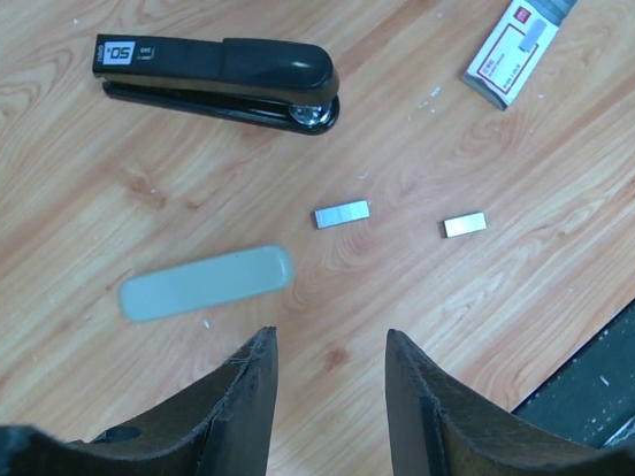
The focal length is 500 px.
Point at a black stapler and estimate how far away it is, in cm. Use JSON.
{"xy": [255, 81], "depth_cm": 27.5}
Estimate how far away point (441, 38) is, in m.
0.348
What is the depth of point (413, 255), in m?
0.349
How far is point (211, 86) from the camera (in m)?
0.289
